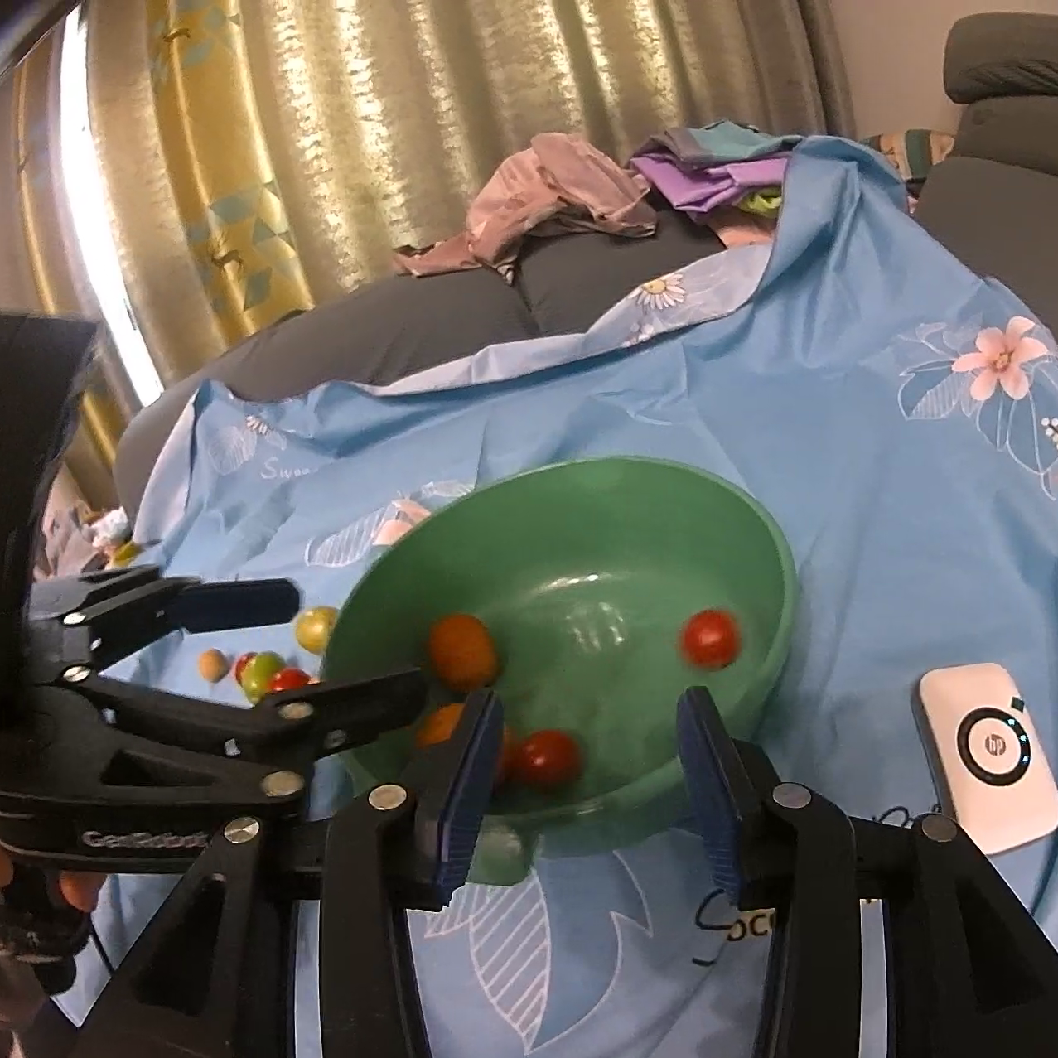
Measured against the green bowl at (585,562), does the green fruit at (267,664) sit left or right in the frame?
left
Quick check: is the cherry tomato at (709,641) more than 70 millimeters wide? Answer yes or no.
no
Would moving the cherry tomato at (709,641) left or right bring it to the horizontal centre of the image?
left
